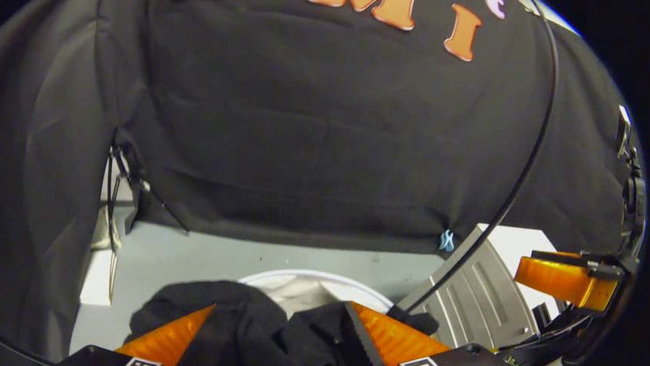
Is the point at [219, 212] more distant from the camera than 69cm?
Yes.
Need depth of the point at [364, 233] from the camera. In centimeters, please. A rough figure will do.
118
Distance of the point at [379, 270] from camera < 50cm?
No.
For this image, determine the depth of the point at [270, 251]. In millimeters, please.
1003
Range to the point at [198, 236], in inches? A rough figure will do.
36
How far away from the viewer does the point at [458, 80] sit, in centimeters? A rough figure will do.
69
